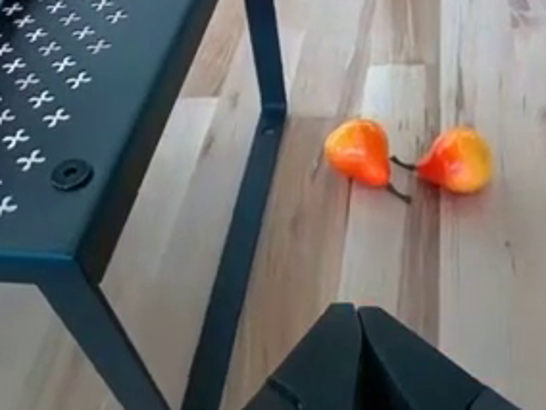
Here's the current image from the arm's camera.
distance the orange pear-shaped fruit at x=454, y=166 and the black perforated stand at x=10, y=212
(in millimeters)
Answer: 210 mm
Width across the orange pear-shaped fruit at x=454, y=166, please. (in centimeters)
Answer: 3.1 cm
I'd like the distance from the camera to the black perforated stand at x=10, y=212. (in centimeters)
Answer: 13.6 cm
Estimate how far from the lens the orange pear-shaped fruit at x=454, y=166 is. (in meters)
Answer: 0.293 m
